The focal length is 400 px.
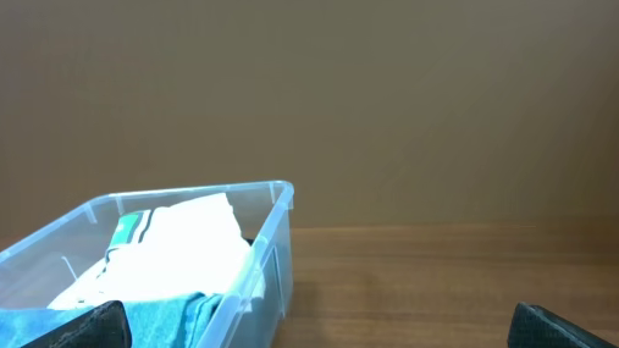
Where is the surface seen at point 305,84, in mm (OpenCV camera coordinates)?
(-4, -131, 584)

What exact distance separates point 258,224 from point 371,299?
0.172 m

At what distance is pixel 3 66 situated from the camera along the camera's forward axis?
0.667 meters

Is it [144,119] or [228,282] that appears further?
[144,119]

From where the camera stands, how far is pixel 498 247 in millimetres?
529

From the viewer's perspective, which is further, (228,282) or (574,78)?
(574,78)

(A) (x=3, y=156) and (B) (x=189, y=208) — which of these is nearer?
(B) (x=189, y=208)

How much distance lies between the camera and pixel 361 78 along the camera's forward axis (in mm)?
566

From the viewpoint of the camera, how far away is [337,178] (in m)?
0.627

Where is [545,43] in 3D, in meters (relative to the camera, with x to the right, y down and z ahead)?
(0.311, -0.172, 0.504)

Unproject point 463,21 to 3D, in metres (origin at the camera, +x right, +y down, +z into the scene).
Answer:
(0.204, -0.202, 0.513)

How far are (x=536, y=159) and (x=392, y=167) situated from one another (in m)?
0.209

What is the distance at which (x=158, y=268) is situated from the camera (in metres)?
0.394

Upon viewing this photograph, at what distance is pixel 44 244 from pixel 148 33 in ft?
1.082

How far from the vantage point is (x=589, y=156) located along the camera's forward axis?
0.543 meters

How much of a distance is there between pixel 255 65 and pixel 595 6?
0.455 metres

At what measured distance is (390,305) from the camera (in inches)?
17.49

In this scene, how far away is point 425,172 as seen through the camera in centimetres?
59.7

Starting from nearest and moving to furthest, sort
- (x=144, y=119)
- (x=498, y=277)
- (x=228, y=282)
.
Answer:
(x=228, y=282) → (x=498, y=277) → (x=144, y=119)

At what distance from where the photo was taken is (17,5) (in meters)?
0.624

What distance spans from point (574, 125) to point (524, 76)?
102mm

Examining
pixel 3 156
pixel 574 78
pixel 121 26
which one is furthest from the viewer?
pixel 3 156
